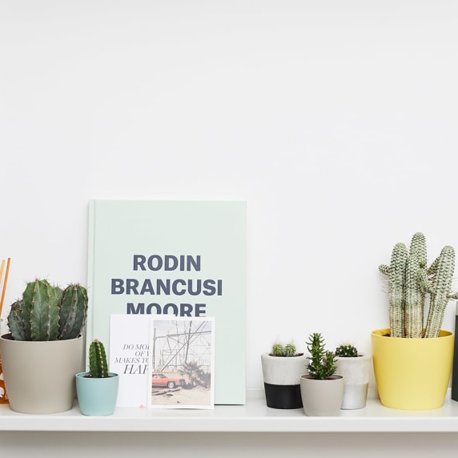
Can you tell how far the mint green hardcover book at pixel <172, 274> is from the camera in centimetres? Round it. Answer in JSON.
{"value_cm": 166}
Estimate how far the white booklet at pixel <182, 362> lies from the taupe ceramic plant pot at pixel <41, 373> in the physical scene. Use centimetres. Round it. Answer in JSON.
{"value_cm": 23}
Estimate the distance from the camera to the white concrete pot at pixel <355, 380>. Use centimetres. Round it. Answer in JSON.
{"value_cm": 160}
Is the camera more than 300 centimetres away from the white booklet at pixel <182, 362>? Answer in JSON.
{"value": false}
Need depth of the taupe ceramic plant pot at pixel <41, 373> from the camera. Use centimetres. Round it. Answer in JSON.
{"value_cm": 156}
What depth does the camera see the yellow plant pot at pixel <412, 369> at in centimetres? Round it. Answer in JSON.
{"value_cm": 159}
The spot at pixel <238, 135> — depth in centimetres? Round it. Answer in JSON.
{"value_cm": 169}
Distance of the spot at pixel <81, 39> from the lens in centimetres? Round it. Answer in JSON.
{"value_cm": 168}
